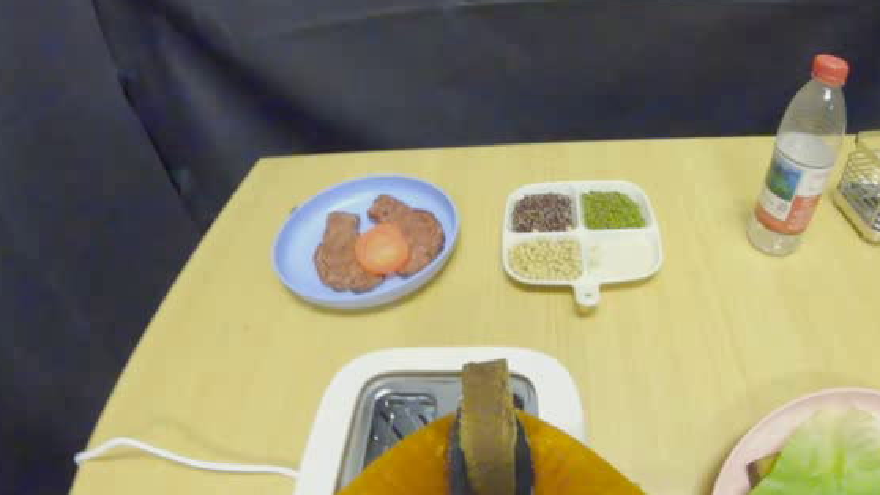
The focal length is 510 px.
If you index the photo as a matrix with rows counted from the top, does the toaster sit in an earlier row than the bottle at column 798, row 160?

no

If this photo were printed mirror-reversed across a two-page spread, which page would the divided tray at column 584, row 234 be on, right or left?

left

Suppose wrapping paper unrolled sideways across the frame reached the bottle at column 798, row 160 first and the toaster second. Which edge, right or left, did it start at?

right

If this image loads line by line from the top down, which of the greens or the toaster appears on screen first?

the toaster

If every pixel's y is replaced by the image height minus y, which side of the bottle at column 798, row 160 does the toaster land on, right or left?

left

Taking x to grow rightward, would the offset dx = x_object - x_centre for the greens be positive or negative?

positive

